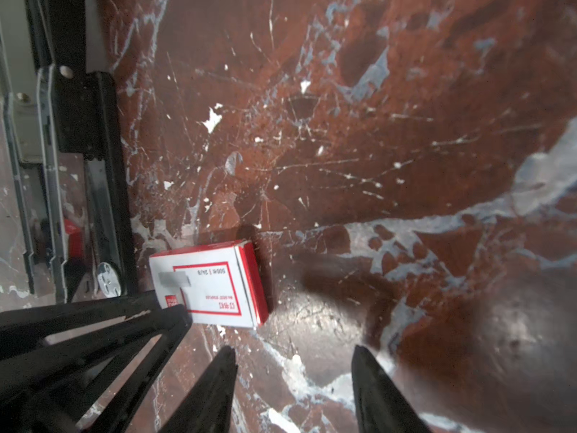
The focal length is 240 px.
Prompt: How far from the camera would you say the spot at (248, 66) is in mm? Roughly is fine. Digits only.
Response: 109

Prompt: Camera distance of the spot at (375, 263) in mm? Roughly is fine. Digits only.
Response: 96

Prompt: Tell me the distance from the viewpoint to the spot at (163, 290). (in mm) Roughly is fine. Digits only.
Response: 149

